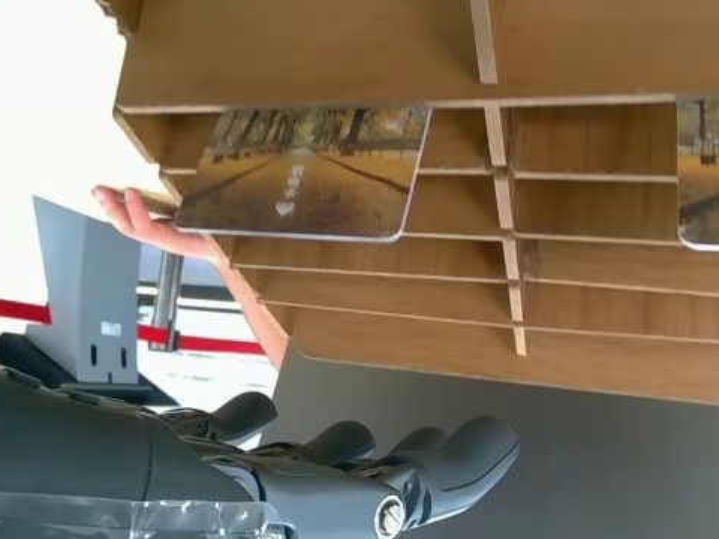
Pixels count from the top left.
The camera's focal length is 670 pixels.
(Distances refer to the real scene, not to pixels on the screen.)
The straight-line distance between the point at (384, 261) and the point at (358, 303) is 2.6 centimetres.
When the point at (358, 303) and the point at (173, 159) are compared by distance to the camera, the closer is the point at (173, 159).
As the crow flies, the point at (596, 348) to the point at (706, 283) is 6.3 centimetres.
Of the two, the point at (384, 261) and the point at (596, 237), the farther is the point at (384, 261).
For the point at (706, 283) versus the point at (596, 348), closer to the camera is the point at (706, 283).
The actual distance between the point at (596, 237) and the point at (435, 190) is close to 4.5 centimetres.
